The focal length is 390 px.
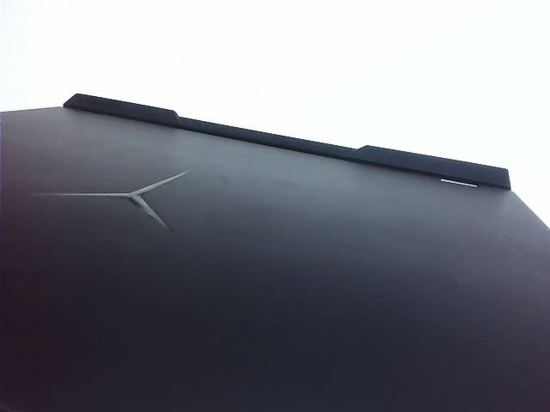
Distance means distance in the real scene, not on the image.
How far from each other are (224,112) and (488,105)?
0.716 feet

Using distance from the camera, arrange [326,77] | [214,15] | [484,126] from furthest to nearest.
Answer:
1. [214,15]
2. [326,77]
3. [484,126]

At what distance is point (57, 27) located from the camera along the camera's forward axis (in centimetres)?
42.5

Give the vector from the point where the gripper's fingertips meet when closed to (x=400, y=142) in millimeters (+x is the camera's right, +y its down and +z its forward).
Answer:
(104, -86, 214)

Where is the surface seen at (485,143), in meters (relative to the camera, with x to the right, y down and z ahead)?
(0.158, -0.047, 0.301)

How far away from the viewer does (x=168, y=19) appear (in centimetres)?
40.8

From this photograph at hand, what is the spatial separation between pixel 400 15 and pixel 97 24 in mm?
312

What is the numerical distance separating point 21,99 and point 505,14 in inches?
18.27

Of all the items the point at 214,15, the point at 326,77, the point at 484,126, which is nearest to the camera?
the point at 484,126

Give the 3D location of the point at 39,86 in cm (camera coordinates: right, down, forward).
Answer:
(-23.9, -11.8, 38.8)

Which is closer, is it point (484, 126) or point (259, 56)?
point (484, 126)

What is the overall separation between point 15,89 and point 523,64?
472 mm

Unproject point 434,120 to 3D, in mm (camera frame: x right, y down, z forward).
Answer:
(124, -68, 315)

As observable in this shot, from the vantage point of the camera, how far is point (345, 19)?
1.235 feet

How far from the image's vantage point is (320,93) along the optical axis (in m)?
0.342

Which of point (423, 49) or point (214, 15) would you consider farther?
point (214, 15)

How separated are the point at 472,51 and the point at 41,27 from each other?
1.449ft

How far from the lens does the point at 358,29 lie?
0.369 m

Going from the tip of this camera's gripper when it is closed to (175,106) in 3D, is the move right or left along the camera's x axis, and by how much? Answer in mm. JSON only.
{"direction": "left", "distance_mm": 86}

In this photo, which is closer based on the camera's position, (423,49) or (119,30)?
(423,49)

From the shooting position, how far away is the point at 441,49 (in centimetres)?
34.6

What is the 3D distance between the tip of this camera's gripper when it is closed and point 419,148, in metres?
0.254

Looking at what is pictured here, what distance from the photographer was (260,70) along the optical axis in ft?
1.186

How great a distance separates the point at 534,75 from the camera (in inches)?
12.71

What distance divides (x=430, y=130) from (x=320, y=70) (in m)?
0.111

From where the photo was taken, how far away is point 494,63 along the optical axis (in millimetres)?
333
